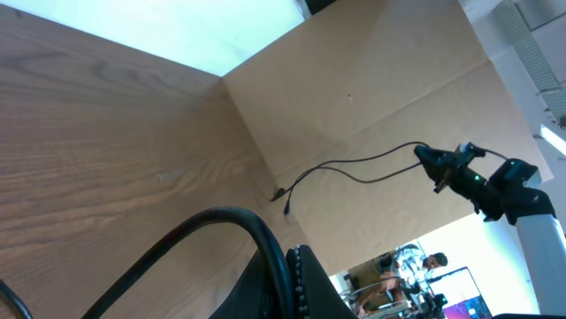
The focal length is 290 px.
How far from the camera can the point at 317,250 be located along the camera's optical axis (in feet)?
3.407

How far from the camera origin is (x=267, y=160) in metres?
1.048

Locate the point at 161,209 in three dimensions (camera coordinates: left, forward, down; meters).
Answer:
(0.214, 0.496, 0.086)

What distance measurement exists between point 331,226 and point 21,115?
0.873m

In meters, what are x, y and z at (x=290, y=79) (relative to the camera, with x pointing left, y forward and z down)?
(-0.020, 1.000, -0.279)

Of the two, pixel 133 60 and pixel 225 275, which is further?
pixel 133 60

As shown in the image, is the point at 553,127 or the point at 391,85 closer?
the point at 391,85

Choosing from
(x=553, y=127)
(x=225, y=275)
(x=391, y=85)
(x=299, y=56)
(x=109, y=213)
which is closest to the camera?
(x=109, y=213)

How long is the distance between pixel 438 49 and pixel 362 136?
0.348m

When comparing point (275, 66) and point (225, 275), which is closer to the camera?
point (225, 275)

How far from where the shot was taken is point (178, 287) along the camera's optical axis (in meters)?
0.448

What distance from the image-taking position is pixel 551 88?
109.53 inches

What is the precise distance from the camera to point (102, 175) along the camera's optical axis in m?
0.424

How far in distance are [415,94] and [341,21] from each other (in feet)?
1.100

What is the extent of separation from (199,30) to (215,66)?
0.239 metres

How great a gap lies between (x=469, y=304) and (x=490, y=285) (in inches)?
45.17

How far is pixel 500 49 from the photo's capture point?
2.998 m

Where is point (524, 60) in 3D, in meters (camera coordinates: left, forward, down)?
(-2.460, 2.911, -1.013)

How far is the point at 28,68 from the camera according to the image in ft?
1.320

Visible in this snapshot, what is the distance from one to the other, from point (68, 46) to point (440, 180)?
2.490 feet

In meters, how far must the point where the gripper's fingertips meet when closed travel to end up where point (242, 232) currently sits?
0.620

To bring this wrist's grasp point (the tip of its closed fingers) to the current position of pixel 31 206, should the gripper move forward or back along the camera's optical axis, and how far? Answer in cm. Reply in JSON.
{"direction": "forward", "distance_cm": 22.9}

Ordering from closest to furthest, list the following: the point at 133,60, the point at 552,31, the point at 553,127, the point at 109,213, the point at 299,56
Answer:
the point at 109,213
the point at 133,60
the point at 299,56
the point at 552,31
the point at 553,127

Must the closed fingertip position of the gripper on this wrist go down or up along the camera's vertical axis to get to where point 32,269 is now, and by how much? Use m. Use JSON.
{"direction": "down", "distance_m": 0.081}

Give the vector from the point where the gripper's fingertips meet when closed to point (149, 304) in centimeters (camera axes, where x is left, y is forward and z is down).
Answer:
(18.5, 29.8, 16.6)

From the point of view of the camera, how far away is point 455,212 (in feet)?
3.040

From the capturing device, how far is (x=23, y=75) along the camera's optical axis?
1.282 feet
